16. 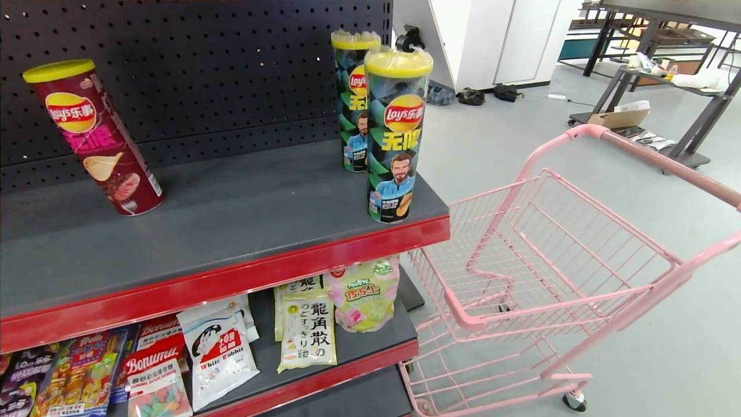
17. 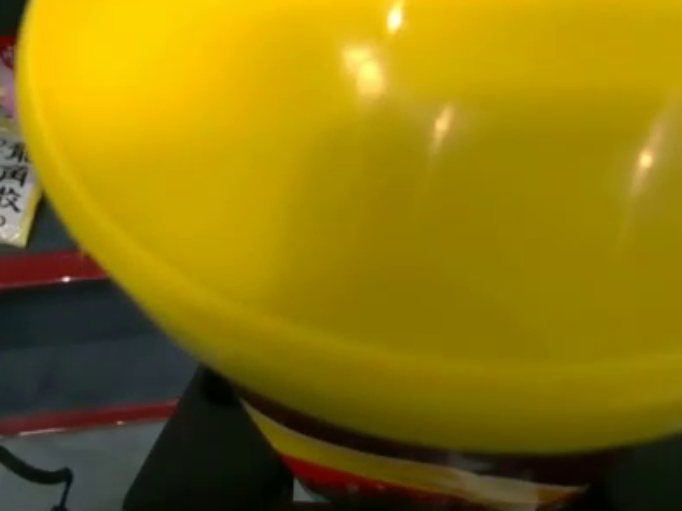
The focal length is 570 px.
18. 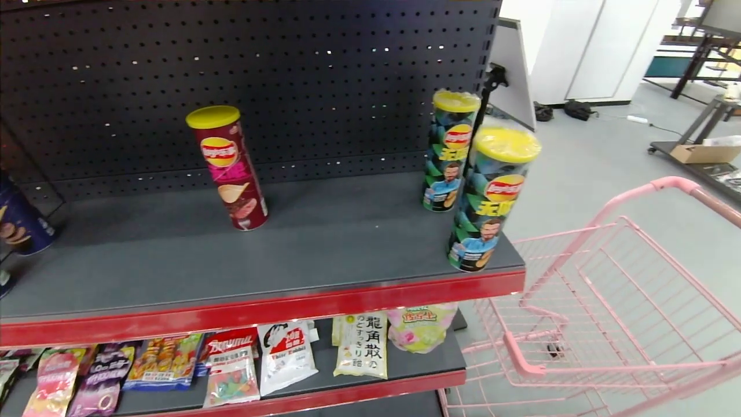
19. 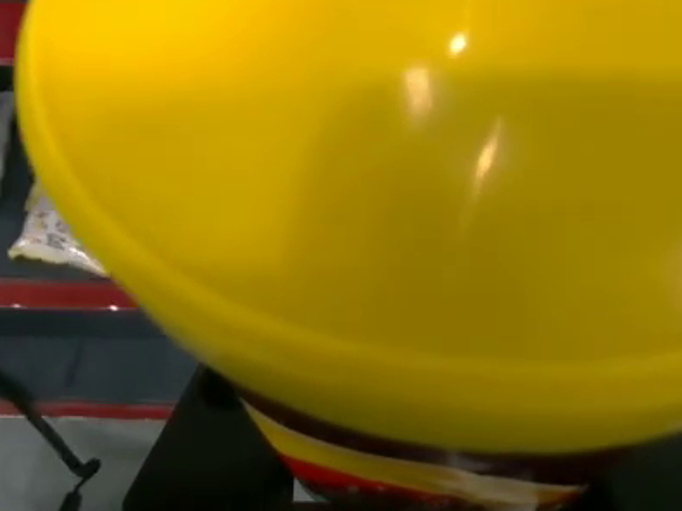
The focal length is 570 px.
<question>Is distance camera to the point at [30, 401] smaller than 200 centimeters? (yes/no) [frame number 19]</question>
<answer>yes</answer>
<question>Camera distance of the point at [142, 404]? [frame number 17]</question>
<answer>~99.8 centimeters</answer>
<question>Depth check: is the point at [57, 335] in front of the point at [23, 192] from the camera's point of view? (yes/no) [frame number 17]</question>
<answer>no</answer>
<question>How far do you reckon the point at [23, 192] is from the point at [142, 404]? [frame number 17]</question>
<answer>~45.0 centimeters</answer>
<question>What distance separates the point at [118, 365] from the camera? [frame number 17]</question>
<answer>~102.6 centimeters</answer>
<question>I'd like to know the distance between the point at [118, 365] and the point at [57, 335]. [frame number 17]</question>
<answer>~12.8 centimeters</answer>
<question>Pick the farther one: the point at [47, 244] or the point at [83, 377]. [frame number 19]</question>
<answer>the point at [83, 377]</answer>
